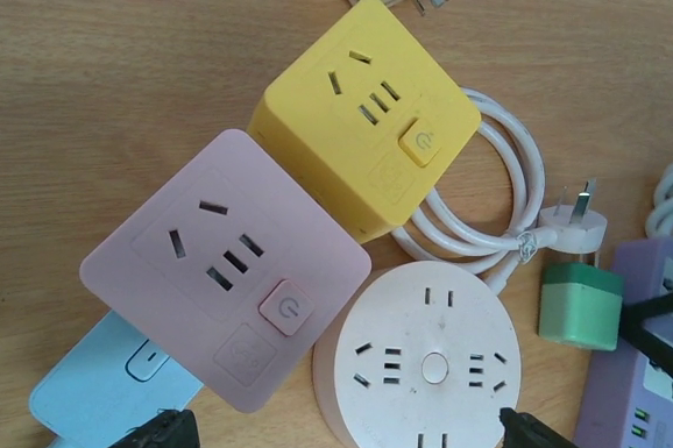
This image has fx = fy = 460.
Does the small white plug have to shift right to be in line with the gripper, which stays put?
1. No
2. Yes
1. No
Hey, can you tell me whether the yellow cube socket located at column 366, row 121 is closer to the camera or farther from it than the small white plug?
1. farther
2. closer
2. closer
Does the yellow cube socket appear to the left or to the right of the small white plug in the frame?
1. left
2. right
1. left
